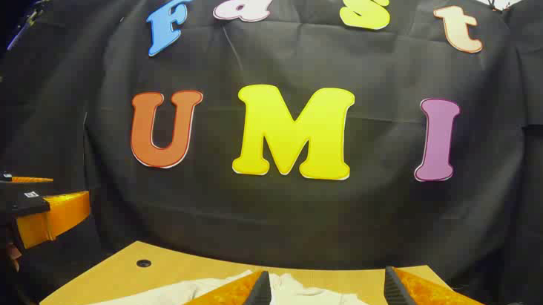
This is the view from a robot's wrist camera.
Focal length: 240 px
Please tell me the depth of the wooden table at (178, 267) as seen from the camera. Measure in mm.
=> 645 mm
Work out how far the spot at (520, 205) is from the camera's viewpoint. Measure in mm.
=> 516 mm
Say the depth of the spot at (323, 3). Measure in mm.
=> 725 mm
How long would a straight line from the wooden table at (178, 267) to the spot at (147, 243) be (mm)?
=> 278 mm
